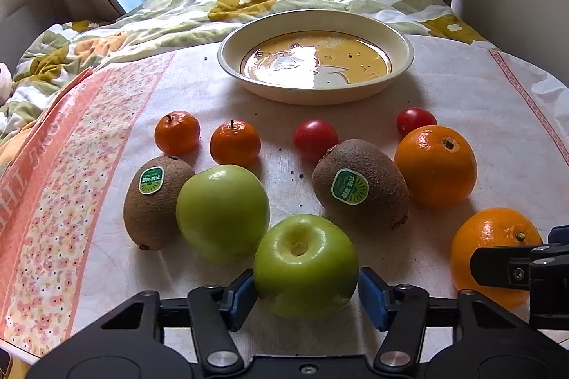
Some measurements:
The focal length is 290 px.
The scene depth at the flowered quilt at (186, 17) is 80.2 cm.
From the lens, the cream plate at (298, 56) is about 29.3 cm away.
Along the camera's viewing axis, the green apple at (305, 270) is 12.1 cm out.
Side to side, the width of the green apple at (305, 270) is about 4.8 cm.
